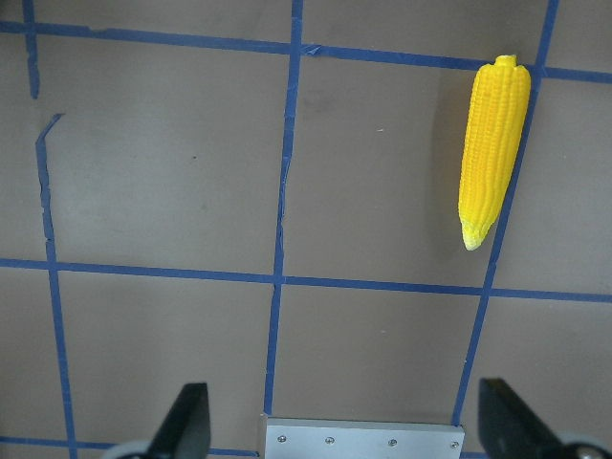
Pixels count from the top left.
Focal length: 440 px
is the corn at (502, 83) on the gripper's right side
Yes
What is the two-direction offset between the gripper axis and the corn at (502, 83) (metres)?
0.16 m to the right, 0.16 m up
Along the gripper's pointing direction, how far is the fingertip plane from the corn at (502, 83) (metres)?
0.25 m
